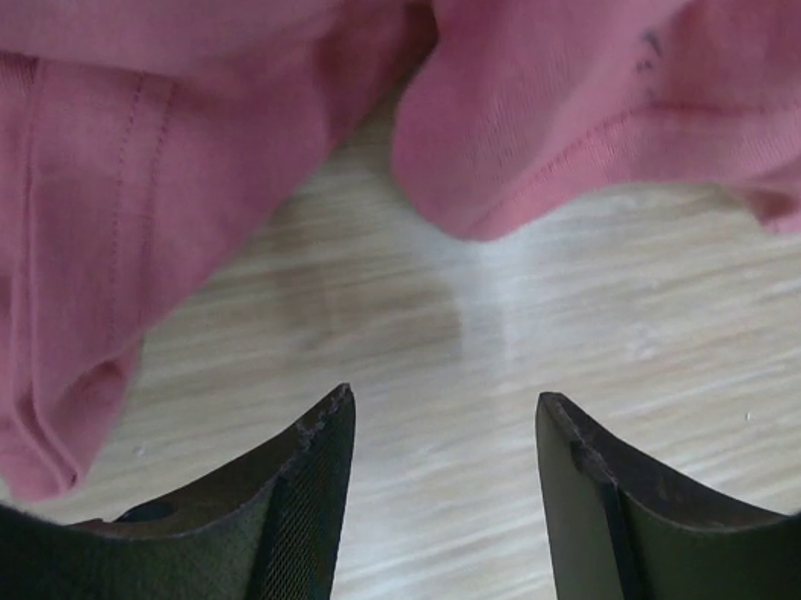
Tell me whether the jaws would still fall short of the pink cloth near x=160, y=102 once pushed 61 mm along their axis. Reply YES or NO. NO.
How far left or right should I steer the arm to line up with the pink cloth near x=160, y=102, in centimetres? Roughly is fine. 6 left
